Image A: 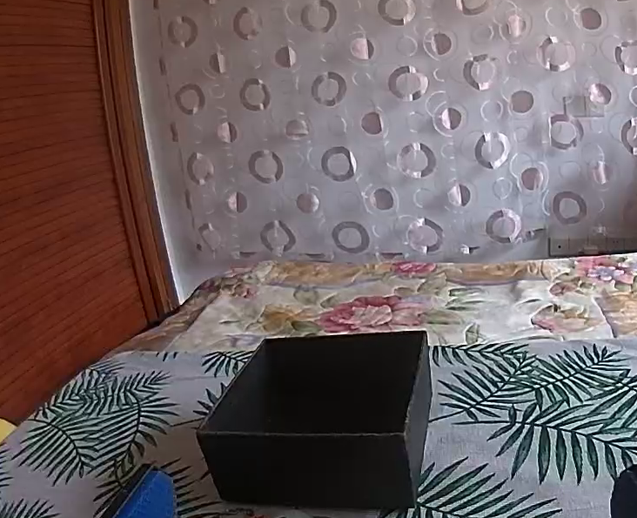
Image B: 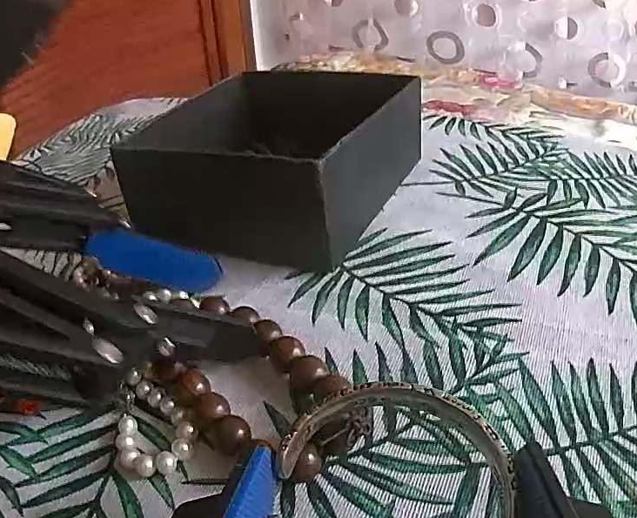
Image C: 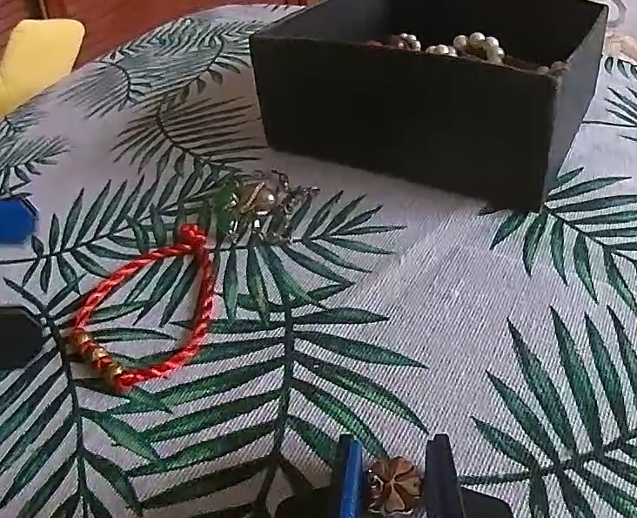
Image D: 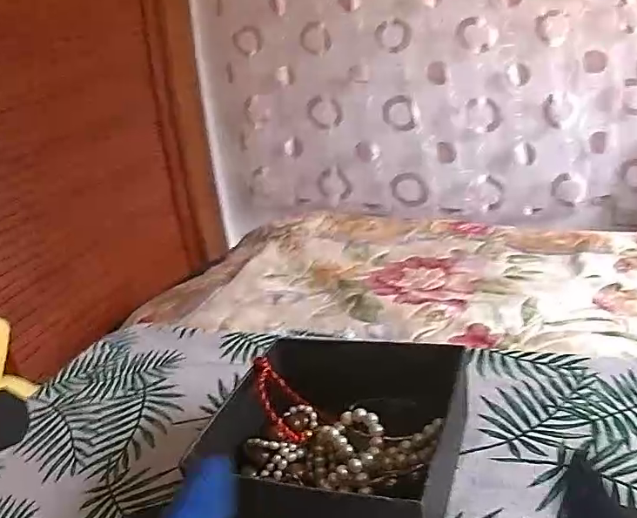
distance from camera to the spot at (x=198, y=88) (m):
2.24
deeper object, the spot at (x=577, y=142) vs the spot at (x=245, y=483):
spot at (x=577, y=142)
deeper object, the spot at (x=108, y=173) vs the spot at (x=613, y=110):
spot at (x=613, y=110)
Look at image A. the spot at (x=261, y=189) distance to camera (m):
2.35
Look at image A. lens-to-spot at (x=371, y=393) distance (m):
0.39
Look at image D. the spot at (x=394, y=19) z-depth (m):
1.96
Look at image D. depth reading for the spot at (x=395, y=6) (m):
1.94
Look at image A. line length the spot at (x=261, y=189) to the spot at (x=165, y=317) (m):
1.00
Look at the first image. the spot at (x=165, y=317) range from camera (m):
1.49
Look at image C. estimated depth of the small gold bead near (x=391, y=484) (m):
0.11
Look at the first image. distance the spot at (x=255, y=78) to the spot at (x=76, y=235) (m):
1.23
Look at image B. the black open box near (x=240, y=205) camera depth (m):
0.24
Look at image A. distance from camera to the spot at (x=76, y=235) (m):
1.26
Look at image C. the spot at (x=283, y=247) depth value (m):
0.19
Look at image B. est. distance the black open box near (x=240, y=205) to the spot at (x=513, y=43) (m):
2.00
